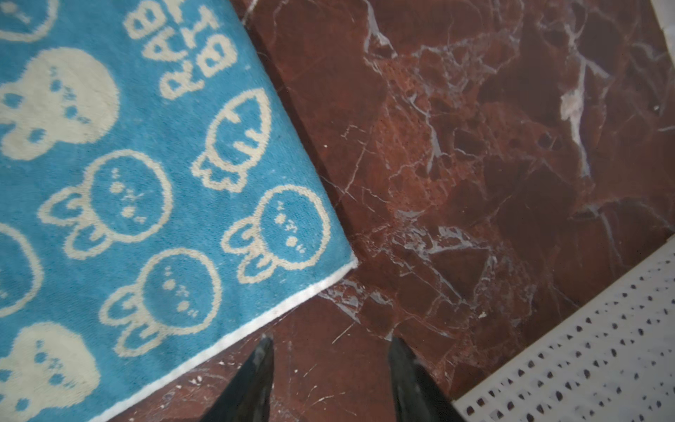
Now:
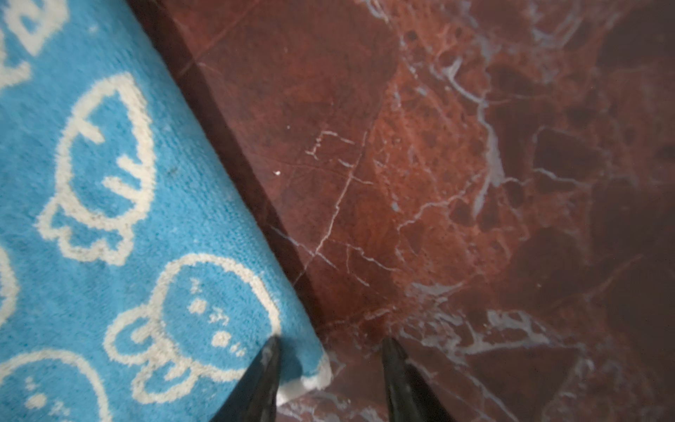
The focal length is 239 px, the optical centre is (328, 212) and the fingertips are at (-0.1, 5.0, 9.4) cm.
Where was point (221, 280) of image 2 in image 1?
[296, 201]
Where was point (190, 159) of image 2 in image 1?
[288, 132]
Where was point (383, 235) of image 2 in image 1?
[381, 182]
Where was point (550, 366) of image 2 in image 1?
[474, 260]
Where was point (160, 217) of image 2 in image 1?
[265, 163]
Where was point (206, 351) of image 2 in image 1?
[282, 249]
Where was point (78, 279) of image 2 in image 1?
[211, 201]
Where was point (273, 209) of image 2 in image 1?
[323, 166]
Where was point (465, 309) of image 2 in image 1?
[426, 225]
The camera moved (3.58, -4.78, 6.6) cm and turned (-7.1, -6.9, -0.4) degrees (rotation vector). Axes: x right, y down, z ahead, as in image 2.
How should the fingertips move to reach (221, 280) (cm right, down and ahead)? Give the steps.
Match in image 1: (296, 201)
Lens distortion: small
With the camera's turn undone = (296, 201) rotated by (7.1, 6.9, 0.4) degrees = (325, 171)
Shift in y = 171 - 280 = -109 px
Pixels from centre = 171 - 212 = -41 px
Depth = (focal length * move down - pixels from centre * move ahead) / shift = (239 * (-4.78) - (-41) * 6.6) / (-109) = (-1142.42 - (-270.6)) / (-109) = -871.82 / (-109) = 8.0 cm
Right of the camera ~ -3.6 cm
Down from the camera ~ 2.1 cm
Offset = (right, down, depth) - fingertips = (-3.6, 2.1, 8.0) - (-0.1, 5.0, 9.4) = (-3.5, -2.9, -1.4) cm
Would the fingertips close on that exact spot? no
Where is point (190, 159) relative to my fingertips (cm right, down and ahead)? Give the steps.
Match in image 1: (288, 132)
Lens distortion: small
With the camera's turn undone = (288, 132) rotated by (7.1, 6.9, 0.4) degrees = (317, 99)
Shift in x = 317 - 190 = 127 px
Pixels from centre = 317 - 328 = -11 px
Depth = (focal length * move right - pixels from centre * move ahead) / shift = (239 * 3.58 - (-11) * 6.6) / 127 = (855.62 - (-72.6)) / 127 = 928.22 / 127 = 7.3 cm
Right of the camera = (x - centre x) * depth / focal length = (190 - 328) * 7.3 / 239 = -4.2 cm
Down from the camera = (y - centre y) * depth / focal length = (159 - 212) * 7.3 / 239 = -1.6 cm
Offset = (right, down, depth) - fingertips = (-4.2, -1.6, 7.3) - (-0.1, 5.0, 9.4) = (-4.1, -6.6, -2.1) cm
Would the fingertips close on that exact spot? no
